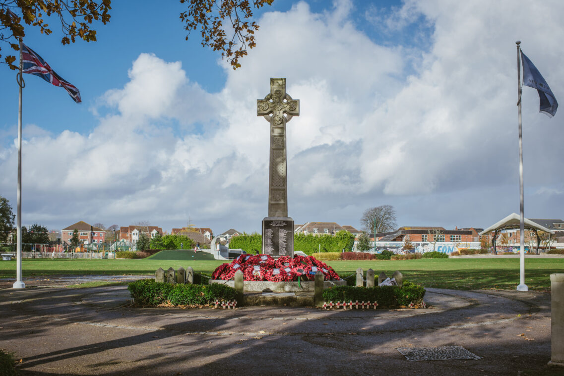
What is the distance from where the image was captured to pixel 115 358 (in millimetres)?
5896

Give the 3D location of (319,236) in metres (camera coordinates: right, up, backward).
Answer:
(5.50, -7.18, -63.15)

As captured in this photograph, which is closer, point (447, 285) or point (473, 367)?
point (473, 367)

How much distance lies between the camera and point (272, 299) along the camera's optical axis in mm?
11116

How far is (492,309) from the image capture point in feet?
34.1

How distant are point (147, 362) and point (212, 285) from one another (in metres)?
5.16

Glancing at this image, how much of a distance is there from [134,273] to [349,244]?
139 feet

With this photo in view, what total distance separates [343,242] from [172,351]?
57.7 m

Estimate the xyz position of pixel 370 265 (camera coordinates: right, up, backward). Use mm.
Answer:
(7552, -6622, -36325)

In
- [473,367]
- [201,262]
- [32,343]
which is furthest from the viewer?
[201,262]

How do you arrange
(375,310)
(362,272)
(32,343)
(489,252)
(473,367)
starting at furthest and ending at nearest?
(489,252) → (362,272) → (375,310) → (32,343) → (473,367)

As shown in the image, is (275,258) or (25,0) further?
(275,258)

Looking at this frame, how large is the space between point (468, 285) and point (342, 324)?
1087cm

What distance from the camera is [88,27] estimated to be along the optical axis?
6.55 metres

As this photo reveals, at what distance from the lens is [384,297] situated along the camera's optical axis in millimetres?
10620

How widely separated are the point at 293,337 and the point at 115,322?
3.82 metres

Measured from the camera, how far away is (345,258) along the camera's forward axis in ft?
170

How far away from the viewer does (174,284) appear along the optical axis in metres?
11.2

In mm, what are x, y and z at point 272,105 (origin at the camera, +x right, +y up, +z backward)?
(-386, 3210, -16652)

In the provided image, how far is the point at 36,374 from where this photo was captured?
204 inches

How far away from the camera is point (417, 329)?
311 inches

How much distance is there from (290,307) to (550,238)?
6984cm

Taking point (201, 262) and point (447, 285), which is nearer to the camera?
point (447, 285)
